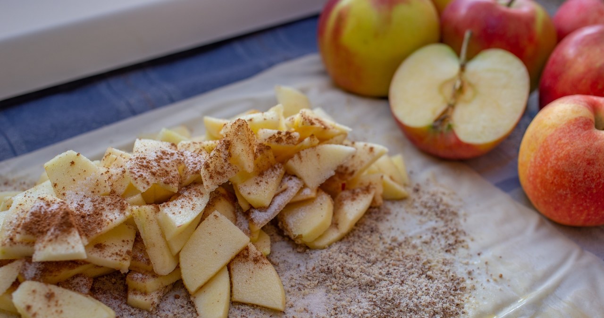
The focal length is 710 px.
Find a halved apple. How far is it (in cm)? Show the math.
Position in the image: (459, 100)
Edges: (390, 105), (528, 94)
Size in pixels = √((528 − 390)² + (105 − 94)²) = 138 px
Real size ≈ 7.6 cm
Distance = focal length × real size / size in pixels = 710 × 7.6 / 138 = 39.1 cm
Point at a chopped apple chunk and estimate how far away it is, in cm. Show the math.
Position in the image: (209, 250)
Edges: (184, 284), (231, 222)
Size in pixels = √((231 − 184)² + (284 − 222)²) = 78 px
Real size ≈ 3.4 cm
Distance = focal length × real size / size in pixels = 710 × 3.4 / 78 = 30.9 cm
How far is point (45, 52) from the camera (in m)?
0.415
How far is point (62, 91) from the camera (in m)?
0.428
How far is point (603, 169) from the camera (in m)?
0.329
